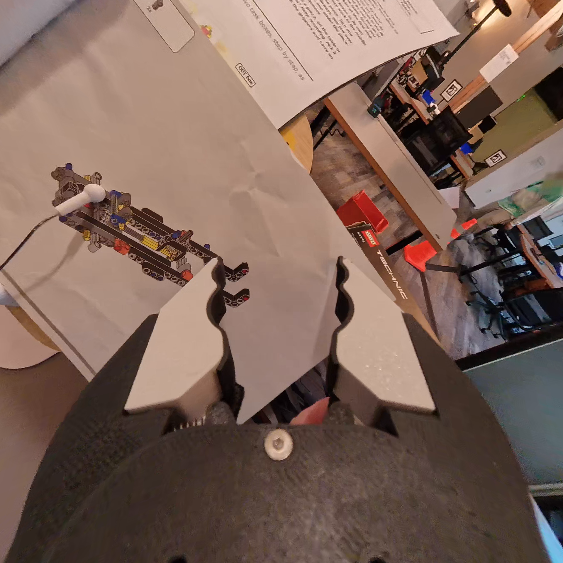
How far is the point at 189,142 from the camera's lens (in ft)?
0.467

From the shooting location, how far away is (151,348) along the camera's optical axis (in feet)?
0.247

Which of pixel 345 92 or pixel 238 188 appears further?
pixel 345 92

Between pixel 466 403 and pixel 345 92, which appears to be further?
pixel 345 92

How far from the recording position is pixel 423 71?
10.705ft

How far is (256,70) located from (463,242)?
5.573 meters

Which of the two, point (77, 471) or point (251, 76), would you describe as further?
point (251, 76)

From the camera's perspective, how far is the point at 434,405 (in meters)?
0.061

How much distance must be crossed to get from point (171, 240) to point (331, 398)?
0.138 meters

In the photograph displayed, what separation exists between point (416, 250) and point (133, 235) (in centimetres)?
307.6

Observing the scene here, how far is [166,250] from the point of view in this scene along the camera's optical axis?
0.148 m

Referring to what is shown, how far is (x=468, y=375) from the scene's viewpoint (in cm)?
35.6

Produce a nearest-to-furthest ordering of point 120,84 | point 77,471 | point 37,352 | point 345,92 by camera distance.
point 77,471 → point 120,84 → point 37,352 → point 345,92

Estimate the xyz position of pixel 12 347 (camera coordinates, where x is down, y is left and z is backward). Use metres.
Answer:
(0.072, 0.291, -0.256)

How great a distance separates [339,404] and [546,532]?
32.4cm

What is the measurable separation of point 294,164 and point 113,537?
157mm

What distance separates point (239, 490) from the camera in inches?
1.70

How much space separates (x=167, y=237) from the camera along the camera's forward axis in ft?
0.484

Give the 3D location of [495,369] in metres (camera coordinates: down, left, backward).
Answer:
(0.127, -0.306, -0.338)

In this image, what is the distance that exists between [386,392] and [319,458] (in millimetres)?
27

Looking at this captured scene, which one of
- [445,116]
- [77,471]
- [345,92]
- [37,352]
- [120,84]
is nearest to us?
[77,471]

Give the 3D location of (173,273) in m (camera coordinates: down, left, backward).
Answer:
(-0.005, 0.068, -0.149)

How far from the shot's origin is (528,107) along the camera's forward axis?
491.4cm

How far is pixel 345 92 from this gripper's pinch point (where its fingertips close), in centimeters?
176.6

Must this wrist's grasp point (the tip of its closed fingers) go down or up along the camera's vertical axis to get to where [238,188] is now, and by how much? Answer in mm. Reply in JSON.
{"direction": "up", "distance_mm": 42}

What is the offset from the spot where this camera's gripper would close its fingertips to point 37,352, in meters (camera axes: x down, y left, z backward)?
(0.094, 0.274, -0.113)

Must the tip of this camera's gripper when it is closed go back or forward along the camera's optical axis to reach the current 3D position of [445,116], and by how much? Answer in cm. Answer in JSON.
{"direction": "forward", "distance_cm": 247.6}
